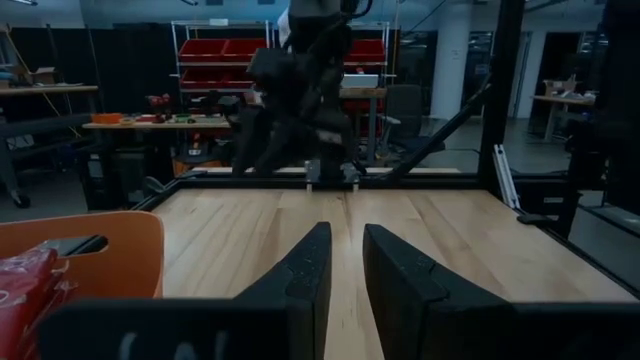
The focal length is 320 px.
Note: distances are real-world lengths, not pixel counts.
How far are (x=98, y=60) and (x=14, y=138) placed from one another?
126.6cm

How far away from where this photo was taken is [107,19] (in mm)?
4153

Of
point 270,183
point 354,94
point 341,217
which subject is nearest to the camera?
point 341,217

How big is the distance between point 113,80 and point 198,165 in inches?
81.06

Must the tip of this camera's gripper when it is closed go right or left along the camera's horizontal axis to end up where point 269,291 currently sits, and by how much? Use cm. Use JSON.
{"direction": "left", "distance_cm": 2.0}

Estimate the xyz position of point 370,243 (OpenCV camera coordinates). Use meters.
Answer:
(0.014, 0.017, 0.092)

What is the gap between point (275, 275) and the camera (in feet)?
0.224

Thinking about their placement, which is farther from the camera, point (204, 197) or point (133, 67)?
point (133, 67)

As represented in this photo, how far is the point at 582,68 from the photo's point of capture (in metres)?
4.054

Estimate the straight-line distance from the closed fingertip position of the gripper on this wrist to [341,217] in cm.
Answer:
49.8

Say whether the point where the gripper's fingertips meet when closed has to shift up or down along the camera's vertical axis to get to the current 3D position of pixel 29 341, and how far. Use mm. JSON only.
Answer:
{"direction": "down", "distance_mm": 84}

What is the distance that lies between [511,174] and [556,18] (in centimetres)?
495.9

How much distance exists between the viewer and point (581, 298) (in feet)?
1.259

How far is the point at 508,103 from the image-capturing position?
0.667 metres

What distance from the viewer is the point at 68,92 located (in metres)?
3.189

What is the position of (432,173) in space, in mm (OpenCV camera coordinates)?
(273, -24, 801)

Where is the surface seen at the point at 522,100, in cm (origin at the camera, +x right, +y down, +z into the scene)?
(285.5, -118.1, 457.9)

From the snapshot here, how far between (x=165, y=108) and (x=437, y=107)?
11.040 feet

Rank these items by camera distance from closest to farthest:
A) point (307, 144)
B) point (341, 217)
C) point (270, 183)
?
point (307, 144)
point (341, 217)
point (270, 183)

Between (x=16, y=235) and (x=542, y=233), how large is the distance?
0.711 m

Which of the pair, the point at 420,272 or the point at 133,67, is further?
the point at 133,67

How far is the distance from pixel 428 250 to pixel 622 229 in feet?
8.884

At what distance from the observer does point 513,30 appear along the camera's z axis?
2.061 feet

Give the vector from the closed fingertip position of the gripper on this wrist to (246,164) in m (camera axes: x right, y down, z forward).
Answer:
(-0.098, -0.041, 0.267)

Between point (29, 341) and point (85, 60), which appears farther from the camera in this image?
point (85, 60)

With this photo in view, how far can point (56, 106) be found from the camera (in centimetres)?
324.8

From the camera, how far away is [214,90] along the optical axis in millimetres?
3341
